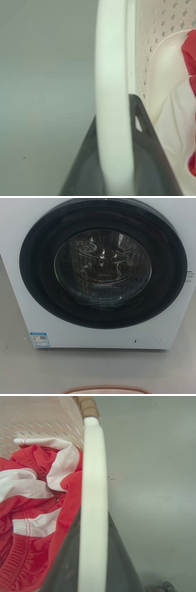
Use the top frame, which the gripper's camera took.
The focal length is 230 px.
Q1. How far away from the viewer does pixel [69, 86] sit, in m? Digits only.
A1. 0.350

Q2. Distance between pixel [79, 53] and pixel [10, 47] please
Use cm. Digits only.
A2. 10.9

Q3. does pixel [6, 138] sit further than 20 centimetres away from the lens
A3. yes

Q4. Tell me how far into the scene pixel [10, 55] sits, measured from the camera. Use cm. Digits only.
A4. 37.4

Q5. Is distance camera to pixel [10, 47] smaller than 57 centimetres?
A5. yes

